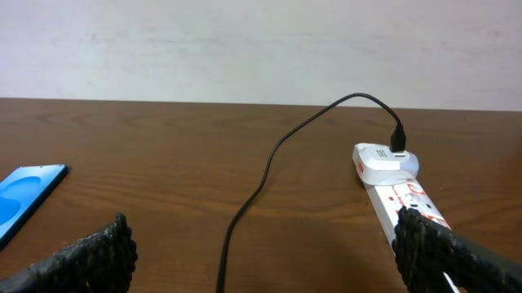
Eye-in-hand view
what's the forward distance to the socket at <412, 199> from the fingertips along the gripper's pointing direction
Report lengths in inches. A rough figure will do. 7 inches
Within 2 inches, is the end effector aimed at the charger at <261, 183>? (Y/N) N
Are my fingertips within 11 inches of the phone at <24, 191>? (Y/N) N
What direction, left or right, puts the gripper in line with the socket at <412, 199>? right
what is distance of the charger at <261, 183> to the camera
Report lengths in inches. A rough figure will do. 15 inches
